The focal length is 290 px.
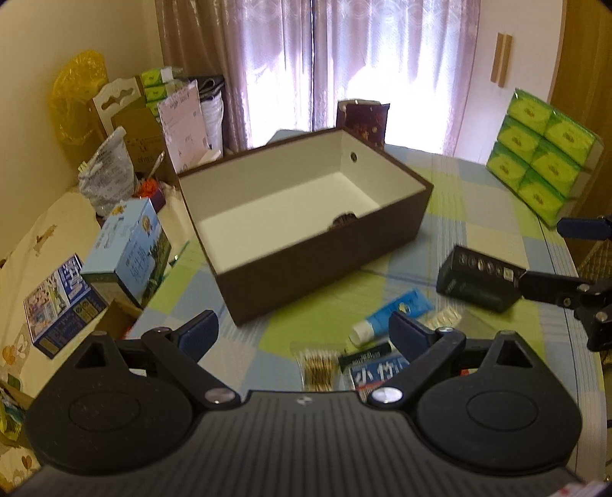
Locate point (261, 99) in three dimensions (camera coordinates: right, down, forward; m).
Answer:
(-0.252, -0.863, 1.538)

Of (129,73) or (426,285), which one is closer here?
(426,285)

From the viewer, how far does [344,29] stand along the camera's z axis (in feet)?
3.789

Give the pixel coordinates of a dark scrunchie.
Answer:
(344, 221)

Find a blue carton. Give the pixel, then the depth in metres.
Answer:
(129, 249), 0.608 metres

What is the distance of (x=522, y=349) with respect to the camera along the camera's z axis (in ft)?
0.225

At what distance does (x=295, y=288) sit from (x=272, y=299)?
0.113ft

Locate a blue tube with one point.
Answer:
(394, 315)

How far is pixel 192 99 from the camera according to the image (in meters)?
1.194

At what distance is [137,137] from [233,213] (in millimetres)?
833

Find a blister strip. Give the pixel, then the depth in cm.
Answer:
[443,317], 33.0 cm

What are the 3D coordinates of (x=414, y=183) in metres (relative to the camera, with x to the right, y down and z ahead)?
(0.182, -0.100, 0.438)

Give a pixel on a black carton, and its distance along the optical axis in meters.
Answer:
[477,283], 0.344 meters

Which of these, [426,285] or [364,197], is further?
[364,197]

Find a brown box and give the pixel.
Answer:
(325,263)

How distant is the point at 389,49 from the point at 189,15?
1.220 metres

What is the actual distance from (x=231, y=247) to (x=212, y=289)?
0.293ft

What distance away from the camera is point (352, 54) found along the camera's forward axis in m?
1.254

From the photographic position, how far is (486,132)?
95.8 cm

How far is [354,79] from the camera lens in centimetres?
134.2

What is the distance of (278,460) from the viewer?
0.041m

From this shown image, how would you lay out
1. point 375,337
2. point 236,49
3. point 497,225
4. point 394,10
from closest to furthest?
point 375,337 < point 497,225 < point 394,10 < point 236,49

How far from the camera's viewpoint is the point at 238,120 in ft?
5.301
